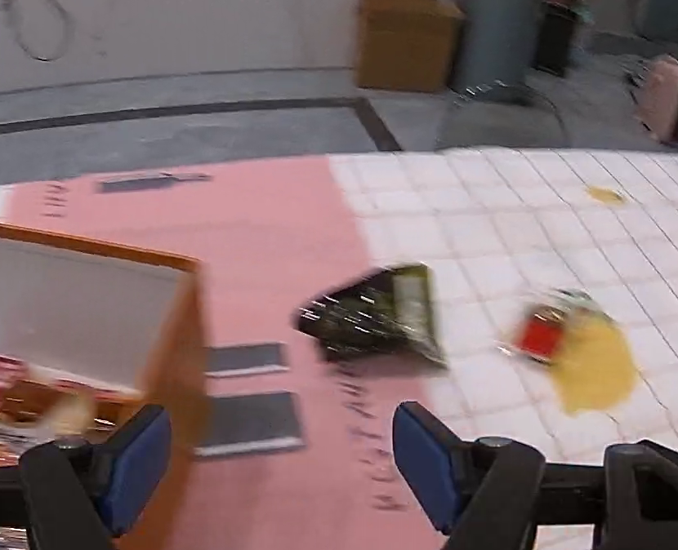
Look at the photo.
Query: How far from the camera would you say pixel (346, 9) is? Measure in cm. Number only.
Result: 160.2
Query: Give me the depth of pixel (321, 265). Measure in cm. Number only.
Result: 45.8
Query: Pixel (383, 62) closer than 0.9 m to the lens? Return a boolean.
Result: false
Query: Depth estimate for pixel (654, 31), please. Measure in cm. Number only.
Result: 222.5
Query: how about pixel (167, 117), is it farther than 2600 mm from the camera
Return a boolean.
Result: false
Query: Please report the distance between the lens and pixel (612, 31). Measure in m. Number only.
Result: 2.185
